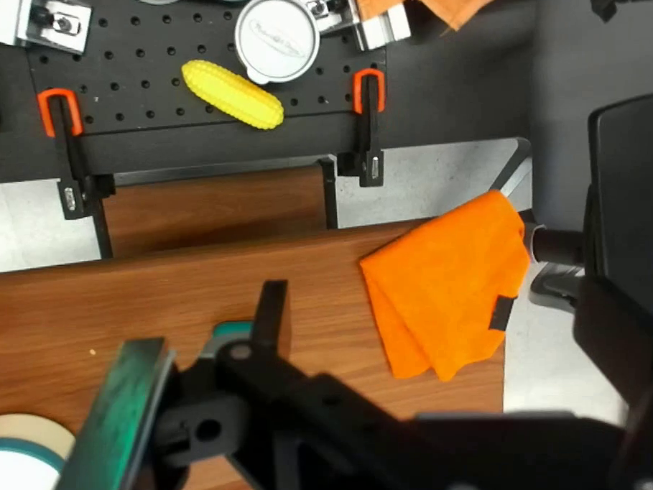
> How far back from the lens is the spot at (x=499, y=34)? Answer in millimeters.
478
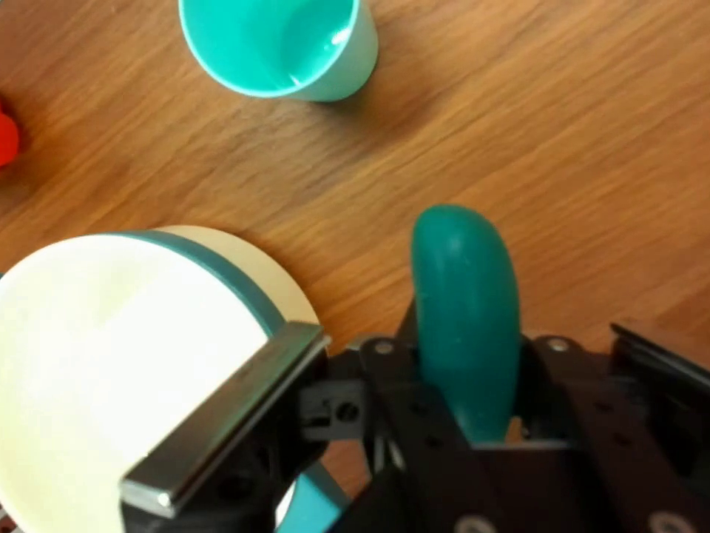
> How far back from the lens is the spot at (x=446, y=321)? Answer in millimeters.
120
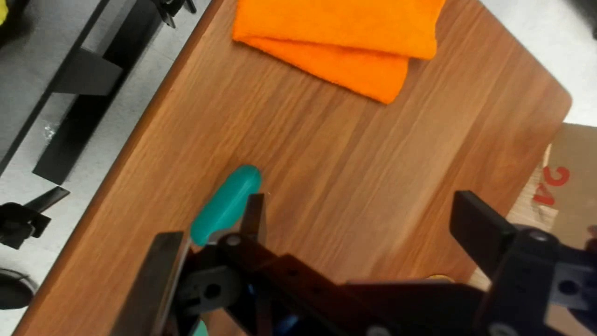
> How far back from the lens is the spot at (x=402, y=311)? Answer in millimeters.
83
